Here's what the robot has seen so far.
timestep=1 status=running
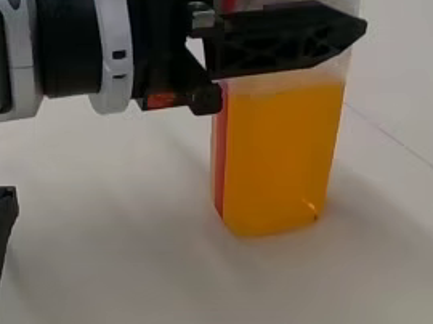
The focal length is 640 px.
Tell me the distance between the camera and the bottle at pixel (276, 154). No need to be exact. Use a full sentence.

From the viewpoint of this photo, the bottle at pixel (276, 154) is 303 millimetres away.

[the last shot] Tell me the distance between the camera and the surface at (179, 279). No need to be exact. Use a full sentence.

The camera is separated from the surface at (179, 279) by 290 millimetres.

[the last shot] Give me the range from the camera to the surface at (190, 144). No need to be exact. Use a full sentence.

The surface at (190, 144) lies at roughly 390 millimetres from the camera.

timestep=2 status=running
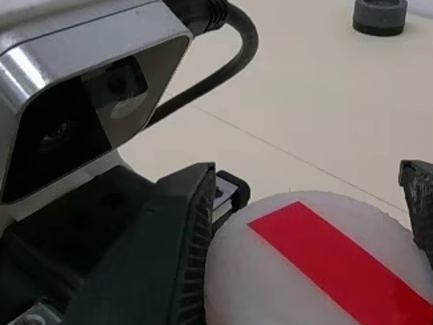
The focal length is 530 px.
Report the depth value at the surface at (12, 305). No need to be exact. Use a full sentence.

Measured from the camera, the surface at (12, 305) is 137 millimetres away.

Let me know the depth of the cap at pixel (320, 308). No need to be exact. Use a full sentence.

The range from the camera to the cap at pixel (320, 308) is 78 millimetres.

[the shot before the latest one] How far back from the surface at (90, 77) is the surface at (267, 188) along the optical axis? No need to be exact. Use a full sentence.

Depth-wise, the surface at (267, 188) exceeds the surface at (90, 77) by 64 millimetres.

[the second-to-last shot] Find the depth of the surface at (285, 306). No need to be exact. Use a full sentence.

Relative to the camera, the surface at (285, 306) sits at a depth of 279 millimetres.

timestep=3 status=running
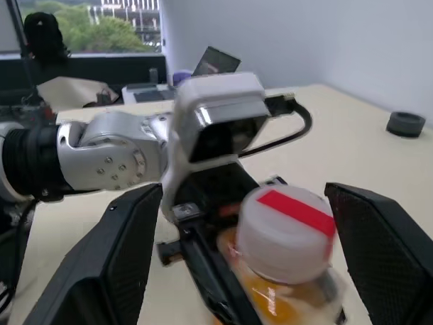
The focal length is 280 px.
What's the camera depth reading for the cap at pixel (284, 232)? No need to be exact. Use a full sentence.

As far as I can tell, the cap at pixel (284, 232) is 104 millimetres from the camera.

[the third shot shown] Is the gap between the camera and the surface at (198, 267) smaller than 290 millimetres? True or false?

true

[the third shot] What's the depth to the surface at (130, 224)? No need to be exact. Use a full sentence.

Relative to the camera, the surface at (130, 224) sits at a depth of 71 millimetres.

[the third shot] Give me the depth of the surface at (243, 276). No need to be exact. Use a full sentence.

The range from the camera to the surface at (243, 276) is 117 millimetres.

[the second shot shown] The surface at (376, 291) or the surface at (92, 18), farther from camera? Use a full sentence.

Depth comparison of the surface at (376, 291) and the surface at (92, 18): the farther is the surface at (92, 18).

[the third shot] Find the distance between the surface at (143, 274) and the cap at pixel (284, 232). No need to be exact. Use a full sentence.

The vector from the surface at (143, 274) to the cap at pixel (284, 232) has a length of 53 millimetres.

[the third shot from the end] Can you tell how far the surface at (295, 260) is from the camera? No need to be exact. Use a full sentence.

Seen from the camera, the surface at (295, 260) lies at a depth of 304 millimetres.

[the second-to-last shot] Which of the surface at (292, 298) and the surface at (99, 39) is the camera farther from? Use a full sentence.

Looking at the surface at (292, 298) and the surface at (99, 39), the one further back is the surface at (99, 39).

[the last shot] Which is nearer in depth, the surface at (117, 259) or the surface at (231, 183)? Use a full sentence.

Looking at the surface at (117, 259) and the surface at (231, 183), the camera sits closer to the surface at (117, 259).

